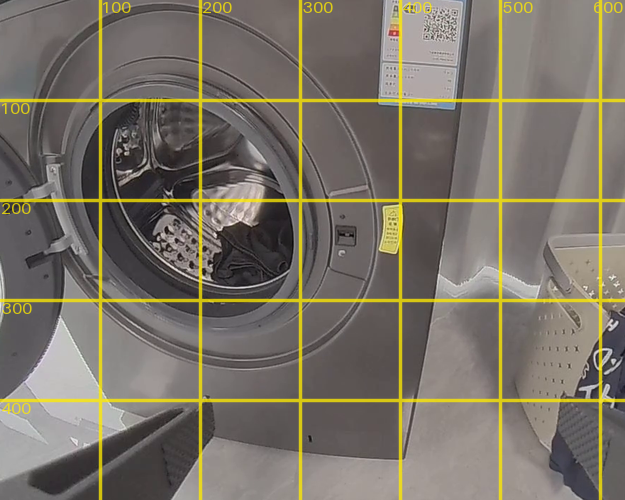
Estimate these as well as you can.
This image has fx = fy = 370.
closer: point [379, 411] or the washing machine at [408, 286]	washing machine at [408, 286]
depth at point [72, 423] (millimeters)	693
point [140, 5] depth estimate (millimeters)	293
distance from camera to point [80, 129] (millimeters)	385
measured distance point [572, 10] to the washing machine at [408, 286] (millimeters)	780
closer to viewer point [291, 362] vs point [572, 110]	point [291, 362]
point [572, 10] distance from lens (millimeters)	599
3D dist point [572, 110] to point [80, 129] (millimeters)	953
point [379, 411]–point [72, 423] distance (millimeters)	644
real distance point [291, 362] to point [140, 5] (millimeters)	447
